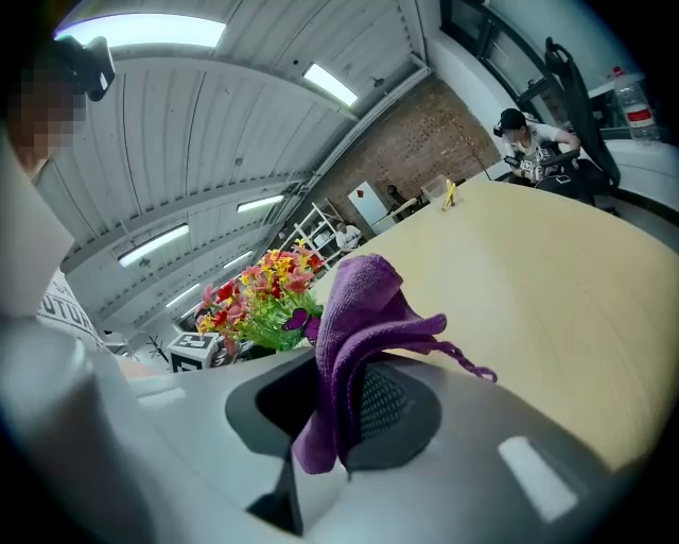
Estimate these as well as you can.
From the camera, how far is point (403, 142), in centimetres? 272.8 centimetres
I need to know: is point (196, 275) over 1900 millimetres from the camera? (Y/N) Y
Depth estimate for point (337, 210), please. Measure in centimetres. 436.3 centimetres
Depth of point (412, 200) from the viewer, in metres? 1.936 metres
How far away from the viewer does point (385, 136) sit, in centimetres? 283.2 centimetres
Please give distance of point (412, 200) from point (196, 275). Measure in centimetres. 602.0 centimetres
